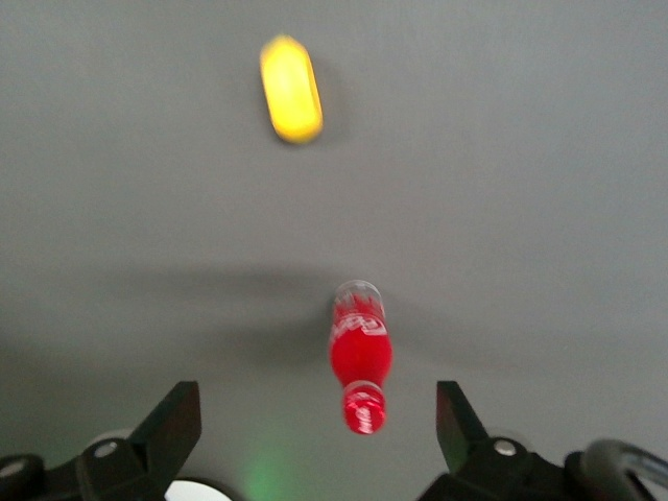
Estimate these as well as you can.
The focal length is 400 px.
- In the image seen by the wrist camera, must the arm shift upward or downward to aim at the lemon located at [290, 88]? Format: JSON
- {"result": "up"}
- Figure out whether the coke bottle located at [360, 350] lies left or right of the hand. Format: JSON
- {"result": "right"}
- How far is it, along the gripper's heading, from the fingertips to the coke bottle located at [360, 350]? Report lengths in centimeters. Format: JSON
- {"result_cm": 12.0}
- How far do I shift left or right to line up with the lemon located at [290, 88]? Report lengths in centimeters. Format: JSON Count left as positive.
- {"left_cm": 2.9}
